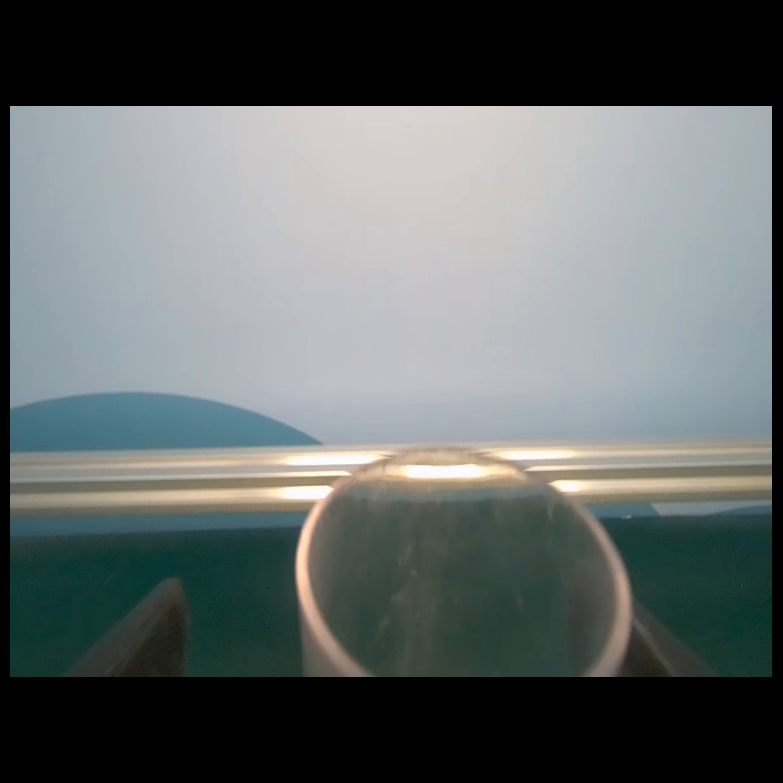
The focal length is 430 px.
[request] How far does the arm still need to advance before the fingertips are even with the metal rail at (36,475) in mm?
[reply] 168 mm
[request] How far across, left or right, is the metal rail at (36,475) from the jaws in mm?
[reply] 229 mm left
